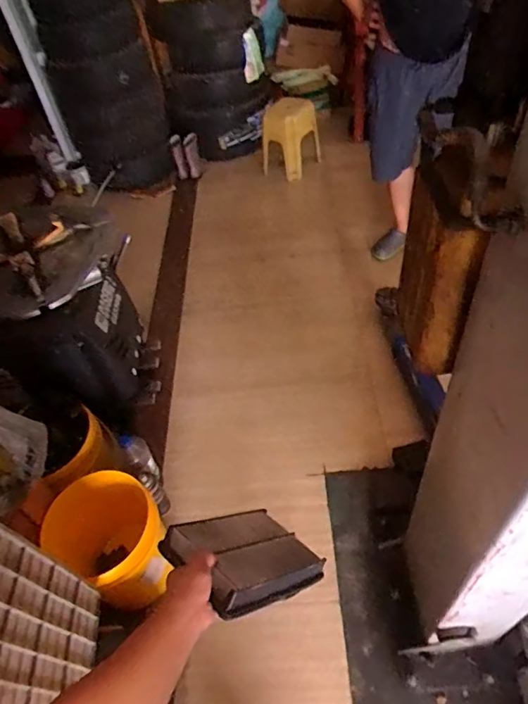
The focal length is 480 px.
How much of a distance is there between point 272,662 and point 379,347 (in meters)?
1.202

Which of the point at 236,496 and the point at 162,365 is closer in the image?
the point at 236,496

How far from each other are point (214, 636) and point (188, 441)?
0.716 metres

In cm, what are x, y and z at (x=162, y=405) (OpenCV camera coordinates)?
(-41.2, 21.7, 197.5)

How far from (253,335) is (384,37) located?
1.377 meters

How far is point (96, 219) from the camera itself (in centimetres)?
181.6

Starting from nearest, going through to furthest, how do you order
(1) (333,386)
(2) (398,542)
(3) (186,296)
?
(2) (398,542) → (1) (333,386) → (3) (186,296)

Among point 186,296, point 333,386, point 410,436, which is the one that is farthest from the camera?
point 186,296

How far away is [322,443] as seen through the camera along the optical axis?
73.95 inches

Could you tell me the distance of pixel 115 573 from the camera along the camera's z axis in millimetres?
1187

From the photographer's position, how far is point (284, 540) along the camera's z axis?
2.831ft

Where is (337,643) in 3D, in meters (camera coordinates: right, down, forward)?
(0.206, 0.817, 1.358)

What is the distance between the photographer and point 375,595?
1420 millimetres

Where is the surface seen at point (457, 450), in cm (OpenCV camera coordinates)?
(35.3, 18.1, 88.4)

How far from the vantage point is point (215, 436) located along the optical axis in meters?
1.925

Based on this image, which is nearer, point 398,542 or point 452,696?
point 452,696

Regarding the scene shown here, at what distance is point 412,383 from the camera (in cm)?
192.9

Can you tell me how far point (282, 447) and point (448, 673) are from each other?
0.867 meters

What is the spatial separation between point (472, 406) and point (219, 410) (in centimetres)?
132.3

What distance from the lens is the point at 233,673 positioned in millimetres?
1339

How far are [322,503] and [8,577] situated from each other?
1033 mm

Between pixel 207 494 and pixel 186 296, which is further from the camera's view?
pixel 186 296

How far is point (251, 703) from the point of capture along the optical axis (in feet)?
4.262
